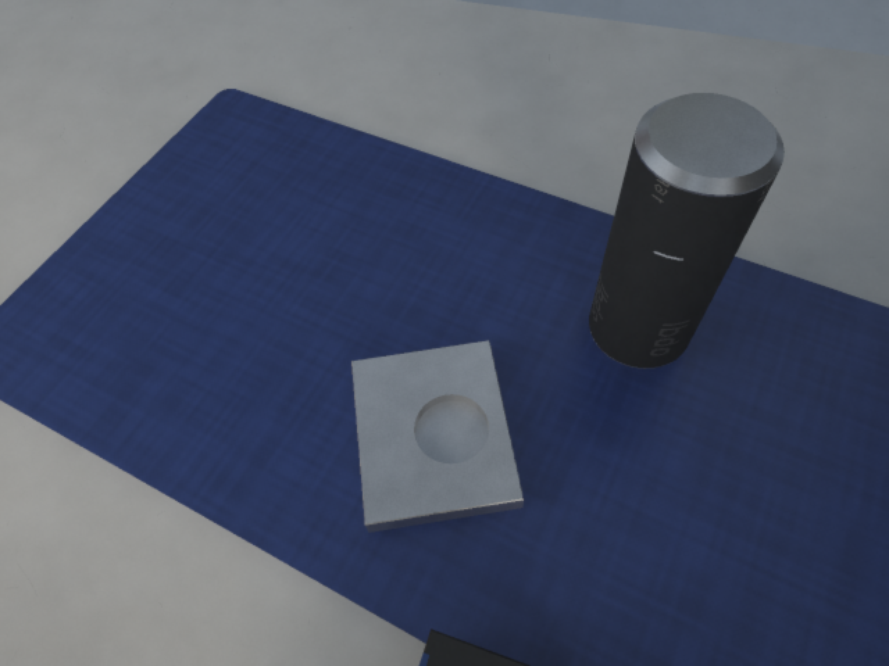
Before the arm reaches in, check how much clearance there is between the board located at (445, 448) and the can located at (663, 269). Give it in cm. 5.4cm
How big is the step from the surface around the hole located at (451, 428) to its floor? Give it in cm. 0.7cm
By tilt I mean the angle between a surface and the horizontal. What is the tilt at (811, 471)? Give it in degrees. 0°
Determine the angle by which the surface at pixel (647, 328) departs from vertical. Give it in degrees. 0°
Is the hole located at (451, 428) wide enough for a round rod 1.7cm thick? Yes
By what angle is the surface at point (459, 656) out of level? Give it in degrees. 0°
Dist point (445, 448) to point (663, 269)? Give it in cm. 13.0cm
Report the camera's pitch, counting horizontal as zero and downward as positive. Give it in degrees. 58°
